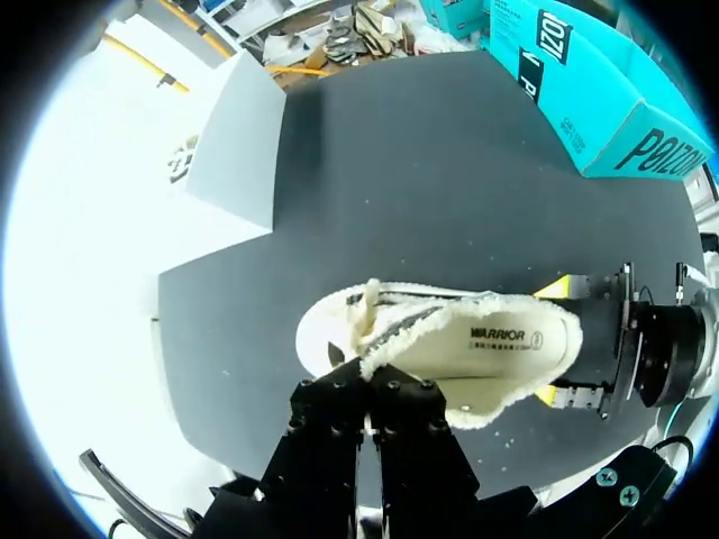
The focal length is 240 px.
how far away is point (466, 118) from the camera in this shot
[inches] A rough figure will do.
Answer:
9 inches.
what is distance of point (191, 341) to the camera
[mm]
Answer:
326 millimeters.
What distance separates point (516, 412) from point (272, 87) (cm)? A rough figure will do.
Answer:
57 centimeters.
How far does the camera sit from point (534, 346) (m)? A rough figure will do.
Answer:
0.17 meters.
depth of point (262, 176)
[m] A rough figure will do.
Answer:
0.27 meters.
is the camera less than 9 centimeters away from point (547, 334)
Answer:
No.
